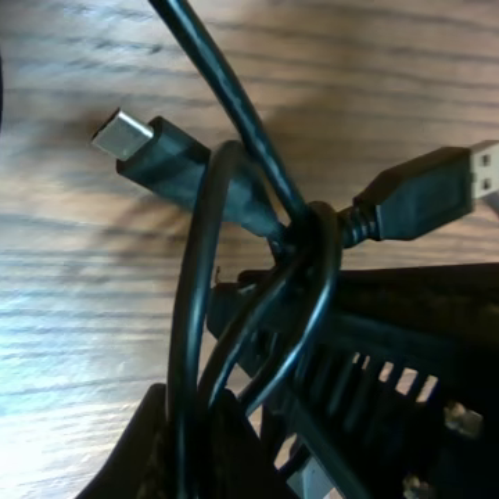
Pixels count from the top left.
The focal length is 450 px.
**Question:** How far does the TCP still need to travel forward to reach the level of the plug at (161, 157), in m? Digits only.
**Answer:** 0.015

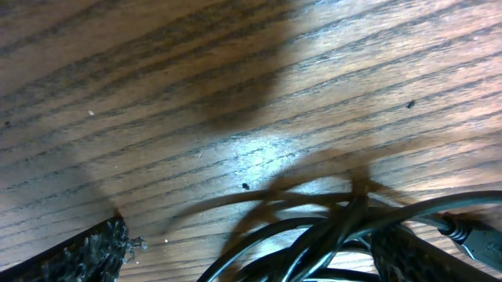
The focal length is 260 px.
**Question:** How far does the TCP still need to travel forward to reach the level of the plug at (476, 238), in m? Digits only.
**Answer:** 0.007

